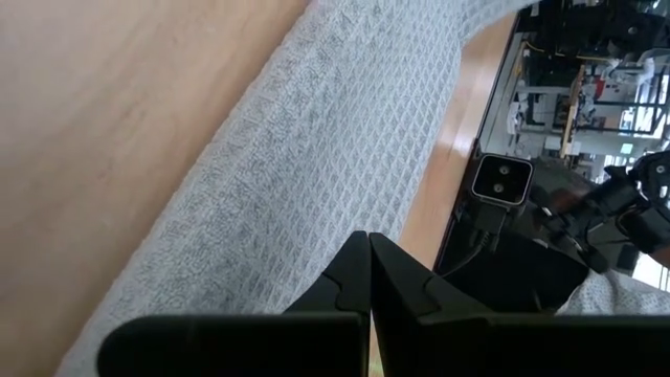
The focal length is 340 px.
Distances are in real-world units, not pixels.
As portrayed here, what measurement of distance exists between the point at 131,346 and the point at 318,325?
0.067ft

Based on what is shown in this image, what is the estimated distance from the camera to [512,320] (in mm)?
36

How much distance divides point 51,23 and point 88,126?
2.1cm

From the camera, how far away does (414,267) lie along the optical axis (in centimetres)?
7.9

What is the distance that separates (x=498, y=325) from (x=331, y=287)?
3.9 centimetres

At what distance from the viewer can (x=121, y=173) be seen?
86mm

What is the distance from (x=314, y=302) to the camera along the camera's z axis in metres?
0.063

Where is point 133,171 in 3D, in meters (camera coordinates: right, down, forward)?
(-0.053, -0.005, 0.088)

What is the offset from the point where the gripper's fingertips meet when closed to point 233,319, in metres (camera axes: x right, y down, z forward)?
(-0.021, -0.005, -0.074)

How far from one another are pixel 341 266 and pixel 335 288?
0.011 metres

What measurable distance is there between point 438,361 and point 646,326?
2.6cm

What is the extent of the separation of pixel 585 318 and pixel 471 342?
0.012 m

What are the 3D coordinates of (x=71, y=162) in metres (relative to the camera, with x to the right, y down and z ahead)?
(-0.061, -0.007, 0.077)

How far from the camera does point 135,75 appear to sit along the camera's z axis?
83mm

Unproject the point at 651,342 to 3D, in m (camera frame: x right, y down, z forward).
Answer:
(0.033, 0.016, 0.036)

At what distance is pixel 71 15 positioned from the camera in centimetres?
7.1

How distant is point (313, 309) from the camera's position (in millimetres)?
61

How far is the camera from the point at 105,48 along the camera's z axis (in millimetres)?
77

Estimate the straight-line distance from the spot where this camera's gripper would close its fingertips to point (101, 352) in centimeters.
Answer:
8.1

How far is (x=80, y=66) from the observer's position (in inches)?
2.91
